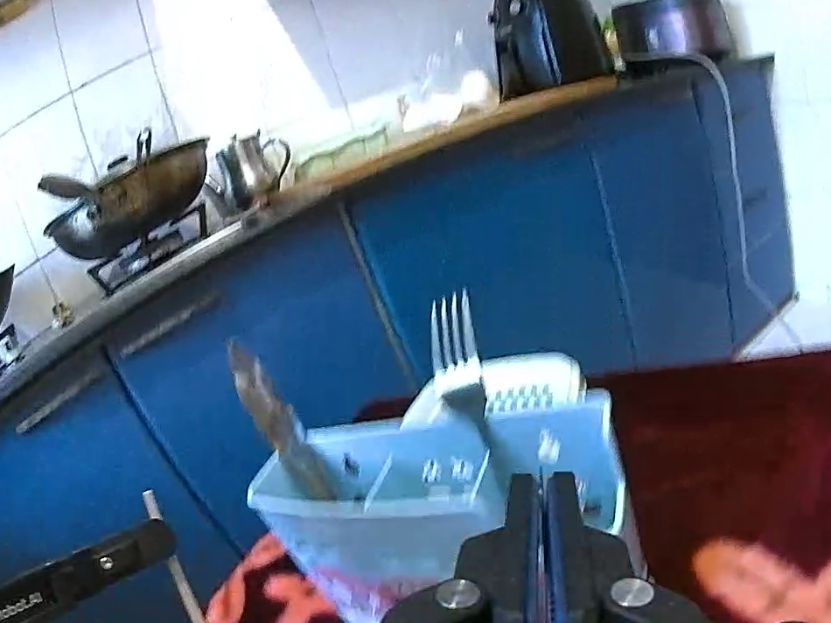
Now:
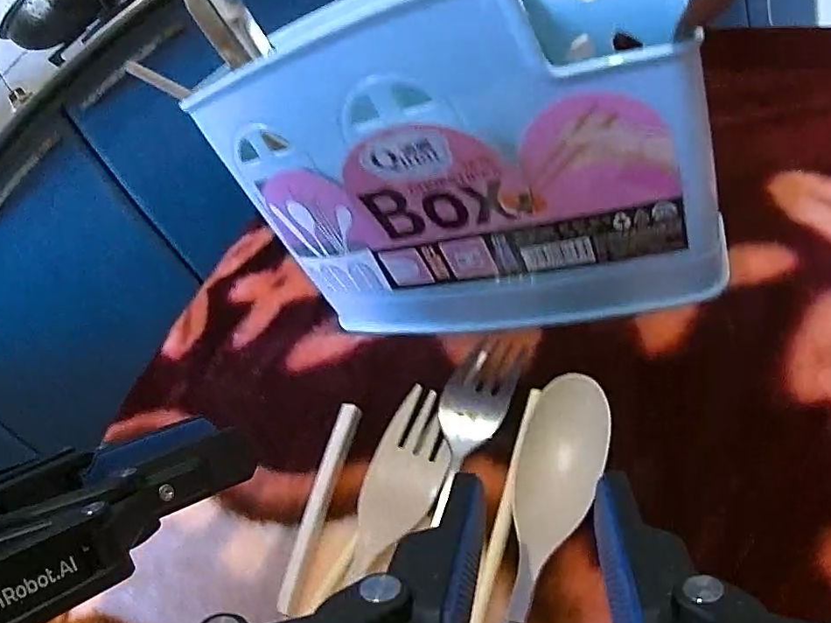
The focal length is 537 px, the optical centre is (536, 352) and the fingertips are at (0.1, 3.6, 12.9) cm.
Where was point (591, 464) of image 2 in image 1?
out of view
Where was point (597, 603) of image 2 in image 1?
out of view
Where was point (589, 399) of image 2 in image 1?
out of view
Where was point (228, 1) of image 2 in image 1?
[273, 394]
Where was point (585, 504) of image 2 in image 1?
out of view
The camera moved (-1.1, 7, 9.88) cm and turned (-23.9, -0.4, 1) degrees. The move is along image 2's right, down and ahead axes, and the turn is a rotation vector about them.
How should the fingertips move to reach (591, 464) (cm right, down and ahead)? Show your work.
Same point in image 1: out of view, so can't triangulate
Depth by eye: about 16.2 cm
Right of the camera = (x - centre x) * depth / focal length = (591 - 536) * 16.2 / 537 = 1.7 cm
Down from the camera = (y - centre y) * depth / focal length = (464 - 352) * 16.2 / 537 = 3.4 cm
From the fingertips = (right, down, depth) - fingertips = (1.7, 3.4, 16.2) - (0.1, 3.6, 12.9) = (1.6, -0.2, 3.3) cm
Between the fingers? no
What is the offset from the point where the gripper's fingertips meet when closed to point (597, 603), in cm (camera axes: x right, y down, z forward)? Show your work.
Same point in image 1: out of view, so can't triangulate
Depth by eye: about 14.1 cm
Right of the camera: about 1.7 cm
Down from the camera: about 7.2 cm
From the fingertips = (right, down, depth) - fingertips = (1.7, 7.2, 14.1) - (0.1, 3.6, 12.9) = (1.6, 3.6, 1.2) cm
Between the fingers? no
